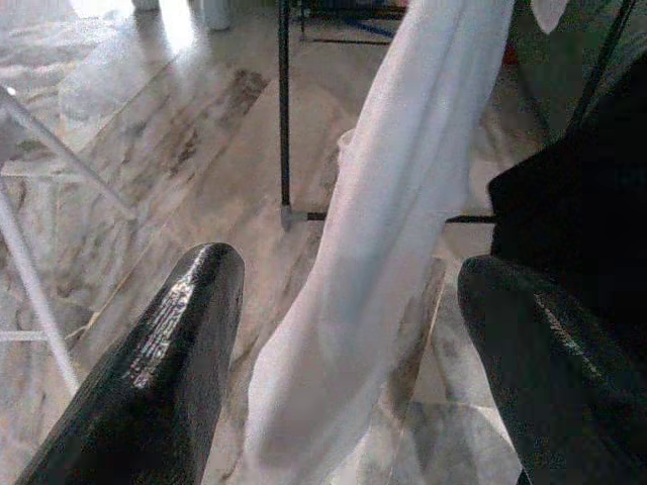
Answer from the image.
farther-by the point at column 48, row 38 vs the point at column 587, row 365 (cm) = 109.7
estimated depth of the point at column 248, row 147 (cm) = 100.1
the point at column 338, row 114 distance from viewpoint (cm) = 106.6
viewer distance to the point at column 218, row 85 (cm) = 109.4
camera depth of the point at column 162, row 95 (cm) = 107.5
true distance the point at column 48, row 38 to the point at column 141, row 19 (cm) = 25.7
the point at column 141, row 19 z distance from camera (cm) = 121.5
